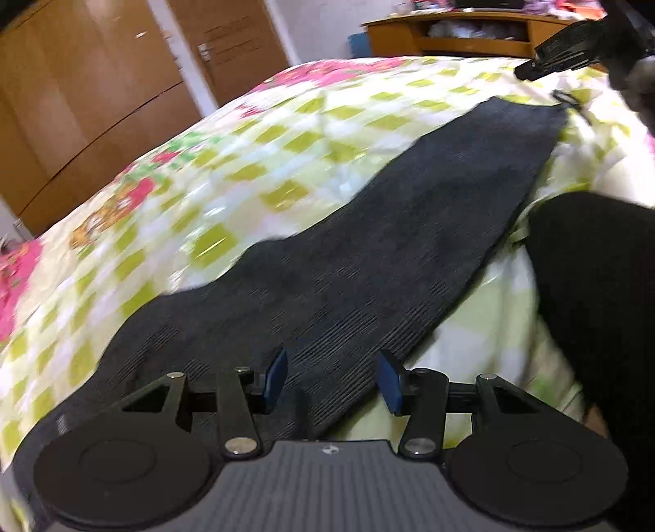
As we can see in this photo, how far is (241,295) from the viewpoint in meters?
0.24

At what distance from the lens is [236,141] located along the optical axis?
0.54 m

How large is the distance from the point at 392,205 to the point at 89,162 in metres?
2.29

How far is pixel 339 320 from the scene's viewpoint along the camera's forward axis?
0.20 m

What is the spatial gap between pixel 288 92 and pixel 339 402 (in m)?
0.84

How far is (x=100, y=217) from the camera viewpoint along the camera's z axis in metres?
0.63

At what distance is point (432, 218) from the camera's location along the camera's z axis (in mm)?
237

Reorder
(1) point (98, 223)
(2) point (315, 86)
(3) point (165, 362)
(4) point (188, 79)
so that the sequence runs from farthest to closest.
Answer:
(4) point (188, 79) > (2) point (315, 86) > (1) point (98, 223) > (3) point (165, 362)

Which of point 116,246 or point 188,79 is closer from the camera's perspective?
point 116,246

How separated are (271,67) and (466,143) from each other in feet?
9.92

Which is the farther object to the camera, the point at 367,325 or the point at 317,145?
the point at 317,145

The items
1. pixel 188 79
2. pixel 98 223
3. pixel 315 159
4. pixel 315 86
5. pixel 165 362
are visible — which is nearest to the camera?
pixel 165 362

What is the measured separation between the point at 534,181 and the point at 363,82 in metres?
0.53

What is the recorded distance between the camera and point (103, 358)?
23.3 cm

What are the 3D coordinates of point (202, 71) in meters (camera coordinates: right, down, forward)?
(-1.163, -1.928, 2.089)

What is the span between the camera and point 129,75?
1391 millimetres

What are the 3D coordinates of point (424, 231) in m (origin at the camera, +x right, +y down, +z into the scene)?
(0.074, -0.041, 0.231)

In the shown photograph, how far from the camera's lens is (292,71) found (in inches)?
45.70

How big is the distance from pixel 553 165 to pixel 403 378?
1.020 feet

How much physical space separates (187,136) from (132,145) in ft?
4.62

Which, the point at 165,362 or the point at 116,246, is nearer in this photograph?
the point at 165,362

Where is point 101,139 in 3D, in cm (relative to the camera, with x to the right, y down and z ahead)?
(-159.6, -100.6, 150.2)

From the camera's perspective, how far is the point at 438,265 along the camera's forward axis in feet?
0.67
